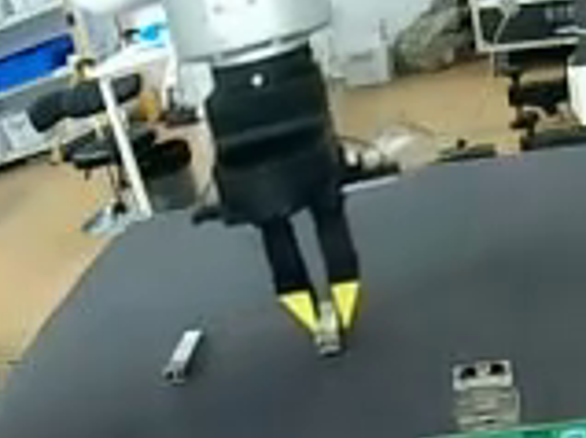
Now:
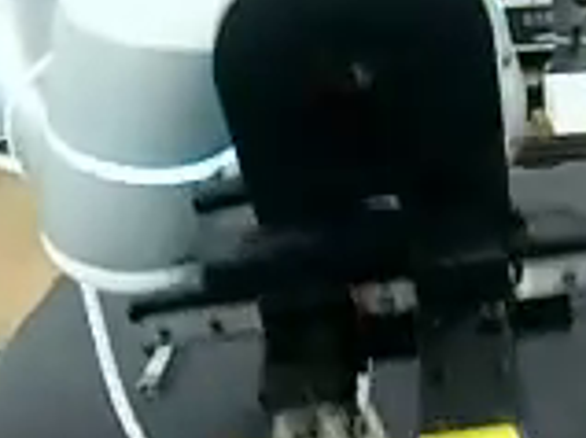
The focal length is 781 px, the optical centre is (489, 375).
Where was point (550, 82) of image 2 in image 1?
[575, 75]
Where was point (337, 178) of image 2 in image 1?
moved
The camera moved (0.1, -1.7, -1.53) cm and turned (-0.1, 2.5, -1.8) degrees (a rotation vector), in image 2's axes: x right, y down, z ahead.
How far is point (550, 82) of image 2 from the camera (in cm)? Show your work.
Match in image 1: (575, 75)
Lens distortion: too large to triangulate
Depth ≈ 225.5 cm
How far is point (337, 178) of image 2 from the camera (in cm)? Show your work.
Match in image 1: it moved, so can't triangulate
Depth ≈ 19.0 cm
